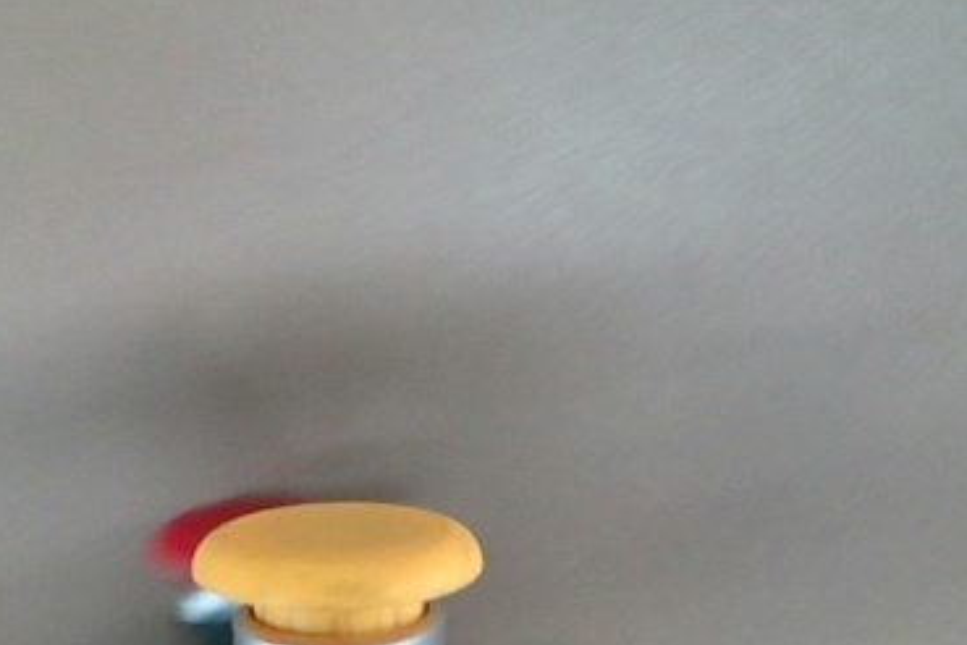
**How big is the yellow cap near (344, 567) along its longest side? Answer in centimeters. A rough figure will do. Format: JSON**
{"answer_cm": 4}

